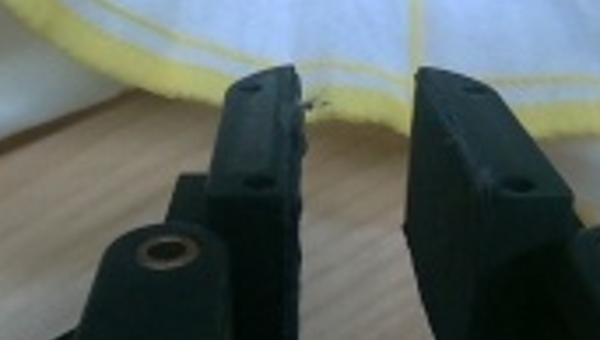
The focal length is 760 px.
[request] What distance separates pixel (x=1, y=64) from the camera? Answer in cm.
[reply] about 14 centimetres
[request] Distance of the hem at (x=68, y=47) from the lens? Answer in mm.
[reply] about 133 millimetres
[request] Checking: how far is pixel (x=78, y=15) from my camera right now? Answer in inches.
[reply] about 5 inches
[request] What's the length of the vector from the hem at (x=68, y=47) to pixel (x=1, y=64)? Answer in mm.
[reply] about 19 millimetres
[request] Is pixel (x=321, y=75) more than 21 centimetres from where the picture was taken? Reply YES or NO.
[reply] NO
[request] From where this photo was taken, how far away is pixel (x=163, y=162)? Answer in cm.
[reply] about 16 centimetres
